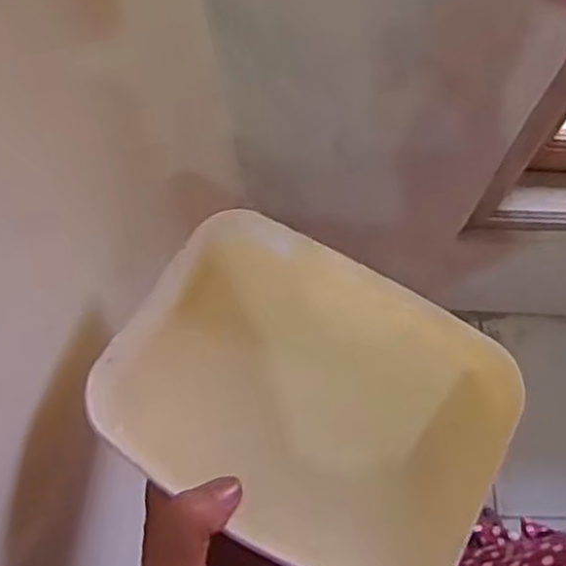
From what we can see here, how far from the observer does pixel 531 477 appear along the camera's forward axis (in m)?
1.230

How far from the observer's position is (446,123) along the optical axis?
0.615m

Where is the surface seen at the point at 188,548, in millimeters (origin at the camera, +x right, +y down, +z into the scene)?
(-40, 113, 321)

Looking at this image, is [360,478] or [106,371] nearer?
[106,371]

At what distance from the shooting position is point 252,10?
0.486 meters

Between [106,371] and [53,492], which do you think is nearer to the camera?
[106,371]

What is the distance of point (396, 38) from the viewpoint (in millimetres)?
503

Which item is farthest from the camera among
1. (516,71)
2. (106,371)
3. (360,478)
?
(516,71)

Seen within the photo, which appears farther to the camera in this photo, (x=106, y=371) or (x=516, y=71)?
(x=516, y=71)

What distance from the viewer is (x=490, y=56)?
0.515m

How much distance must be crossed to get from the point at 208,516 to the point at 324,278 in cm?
14.2

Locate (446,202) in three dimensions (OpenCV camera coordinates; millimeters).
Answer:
(189, -95, 779)

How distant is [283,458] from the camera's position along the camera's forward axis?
396 millimetres

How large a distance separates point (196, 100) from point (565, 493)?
1011mm

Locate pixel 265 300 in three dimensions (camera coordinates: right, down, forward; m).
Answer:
(-0.009, 0.007, 0.400)

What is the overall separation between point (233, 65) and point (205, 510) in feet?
1.195

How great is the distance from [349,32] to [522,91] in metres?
0.157

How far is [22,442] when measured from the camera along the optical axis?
1.134 ft

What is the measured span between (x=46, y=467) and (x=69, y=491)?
0.178ft

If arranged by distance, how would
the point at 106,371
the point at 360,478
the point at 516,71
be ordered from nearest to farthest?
the point at 106,371 < the point at 360,478 < the point at 516,71

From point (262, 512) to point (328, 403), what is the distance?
2.61 inches

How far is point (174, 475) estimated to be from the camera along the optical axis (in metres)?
0.385

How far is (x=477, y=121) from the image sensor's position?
604 millimetres
